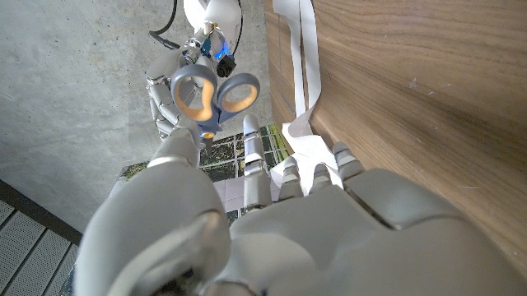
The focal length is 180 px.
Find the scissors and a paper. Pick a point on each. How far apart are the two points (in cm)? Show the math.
Scissors: pixel (220, 109), depth ≈ 19.1 cm
Paper: pixel (311, 154), depth ≈ 51.7 cm
Offset in the image plane ≈ 19.5 cm
Depth offset = 51.7 - 19.1 = 32.6 cm
Straight-line distance = √(offset in the image plane² + depth offset²) = √(19.5² + 32.6²) = 38.0 cm
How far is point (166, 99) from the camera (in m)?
0.236
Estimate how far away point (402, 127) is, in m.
0.245
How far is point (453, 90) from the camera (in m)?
0.180
